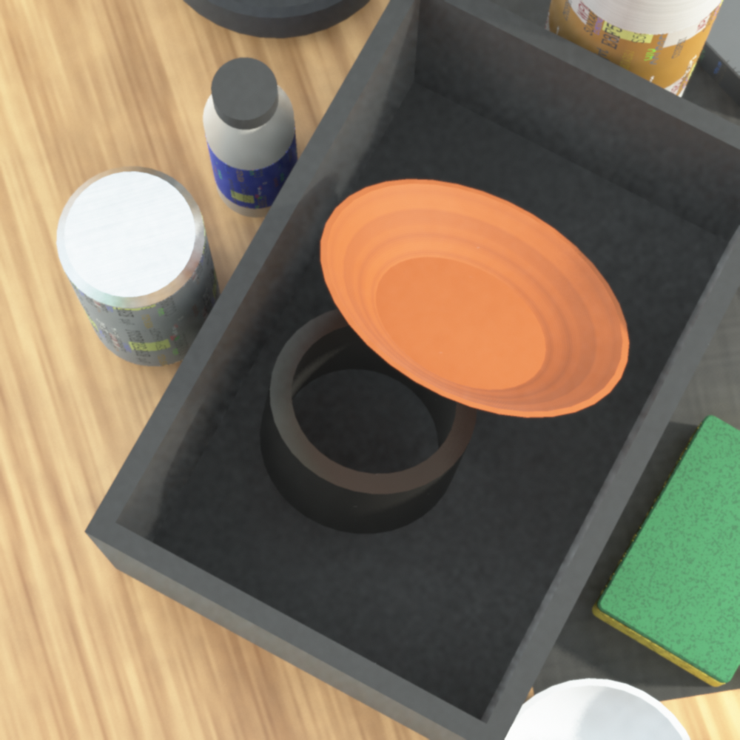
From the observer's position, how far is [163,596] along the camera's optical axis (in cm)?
99.9

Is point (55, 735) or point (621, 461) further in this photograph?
point (55, 735)

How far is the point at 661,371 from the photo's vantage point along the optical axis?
1.023m

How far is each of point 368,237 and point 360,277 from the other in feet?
0.082

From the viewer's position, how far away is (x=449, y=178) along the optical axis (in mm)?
1045

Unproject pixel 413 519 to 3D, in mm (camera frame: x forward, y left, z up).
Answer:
(959, -20, -70)

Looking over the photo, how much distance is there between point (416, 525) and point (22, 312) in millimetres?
225

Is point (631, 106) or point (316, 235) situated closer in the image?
point (631, 106)

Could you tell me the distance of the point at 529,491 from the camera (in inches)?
39.70

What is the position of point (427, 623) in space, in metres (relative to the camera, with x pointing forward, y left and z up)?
(0.993, -0.028, -0.122)

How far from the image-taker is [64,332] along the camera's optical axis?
102.8 centimetres

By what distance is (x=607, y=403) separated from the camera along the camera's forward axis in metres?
1.019

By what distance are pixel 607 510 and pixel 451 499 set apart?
0.135 m

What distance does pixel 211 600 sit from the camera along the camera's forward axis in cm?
87.8

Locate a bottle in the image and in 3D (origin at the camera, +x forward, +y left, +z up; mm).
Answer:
[249, 135], at (941, 55, 107)

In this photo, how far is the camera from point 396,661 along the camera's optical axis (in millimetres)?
989

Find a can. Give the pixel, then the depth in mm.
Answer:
(139, 263), 910 mm

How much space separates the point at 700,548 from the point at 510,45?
0.832ft
